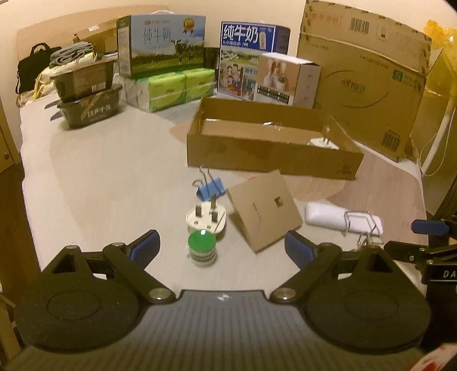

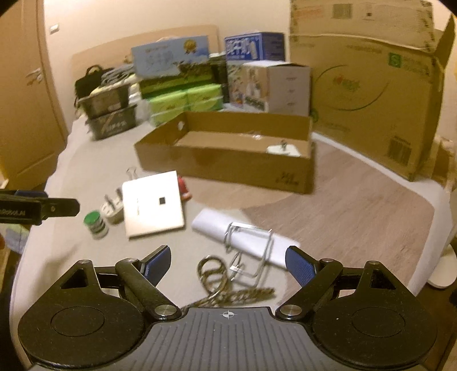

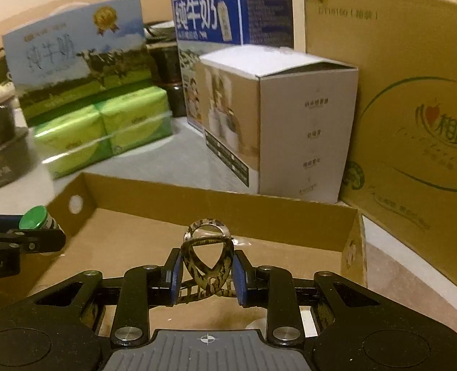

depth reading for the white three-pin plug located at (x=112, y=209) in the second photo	30.8 centimetres
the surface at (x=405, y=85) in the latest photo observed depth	20.7 centimetres
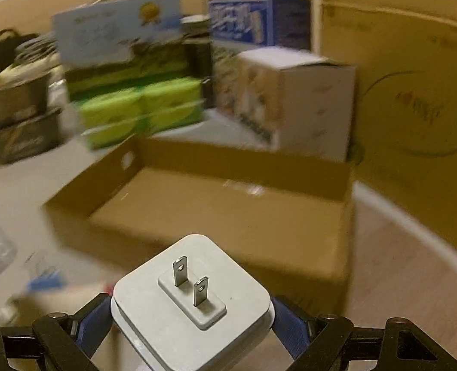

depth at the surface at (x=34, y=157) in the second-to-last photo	50.2 centimetres
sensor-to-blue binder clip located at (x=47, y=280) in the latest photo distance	29.4 centimetres
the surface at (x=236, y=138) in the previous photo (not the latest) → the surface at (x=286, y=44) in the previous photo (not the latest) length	18.9 centimetres
